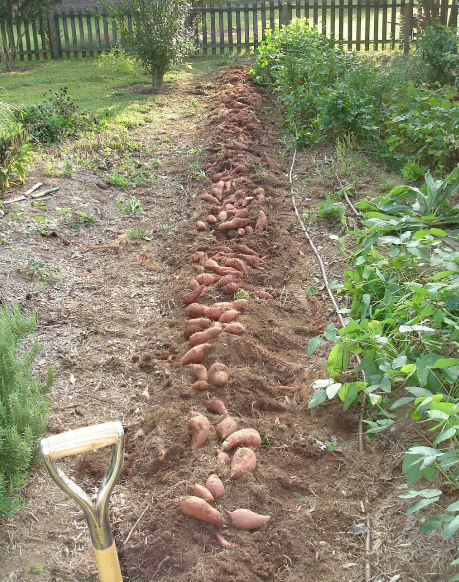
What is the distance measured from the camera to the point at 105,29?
12.6 m

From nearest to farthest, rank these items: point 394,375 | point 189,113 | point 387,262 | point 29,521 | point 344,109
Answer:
point 29,521 → point 394,375 → point 387,262 → point 344,109 → point 189,113

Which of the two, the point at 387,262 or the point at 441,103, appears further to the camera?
the point at 441,103

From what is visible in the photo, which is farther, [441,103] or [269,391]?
[441,103]

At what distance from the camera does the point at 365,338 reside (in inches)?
103

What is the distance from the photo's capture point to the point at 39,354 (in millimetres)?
3330

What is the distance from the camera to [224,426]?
2.58 m

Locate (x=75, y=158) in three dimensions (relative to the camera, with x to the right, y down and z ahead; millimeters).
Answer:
(-1666, -1434, 6004)

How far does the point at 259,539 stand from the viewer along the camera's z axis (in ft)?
6.98

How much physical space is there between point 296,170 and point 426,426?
12.6 ft

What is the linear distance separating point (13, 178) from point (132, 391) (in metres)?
3.10

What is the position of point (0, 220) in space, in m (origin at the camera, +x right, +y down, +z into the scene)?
(-1.85, -0.57, 4.49)

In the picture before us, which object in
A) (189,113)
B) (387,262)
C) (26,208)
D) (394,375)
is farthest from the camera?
(189,113)

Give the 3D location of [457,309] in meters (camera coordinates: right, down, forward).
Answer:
(1.08, 0.09, 2.63)

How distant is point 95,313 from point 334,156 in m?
3.28

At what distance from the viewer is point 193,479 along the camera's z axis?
234 cm

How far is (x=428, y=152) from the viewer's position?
16.1 ft

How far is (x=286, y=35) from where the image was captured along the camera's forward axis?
9.42 meters

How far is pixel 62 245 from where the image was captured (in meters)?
4.55

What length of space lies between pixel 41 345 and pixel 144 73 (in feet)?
25.8

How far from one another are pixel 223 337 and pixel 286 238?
61.7 inches

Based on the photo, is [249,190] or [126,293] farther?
[249,190]

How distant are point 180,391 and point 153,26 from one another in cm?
769
